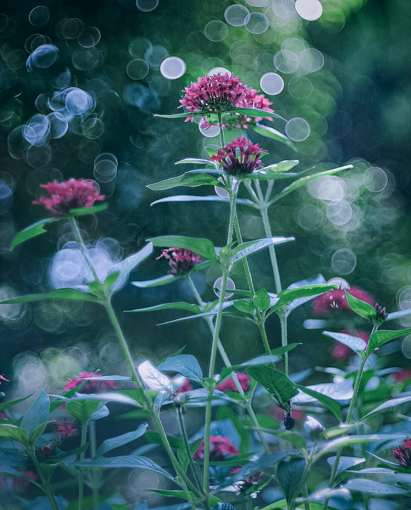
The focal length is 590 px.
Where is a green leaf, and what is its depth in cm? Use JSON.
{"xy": [307, 180], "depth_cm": 55.8}
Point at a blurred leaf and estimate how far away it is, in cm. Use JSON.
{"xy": [125, 464], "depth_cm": 48.9}
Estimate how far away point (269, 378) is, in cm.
49.5
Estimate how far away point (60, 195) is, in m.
0.507
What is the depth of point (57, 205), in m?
0.505
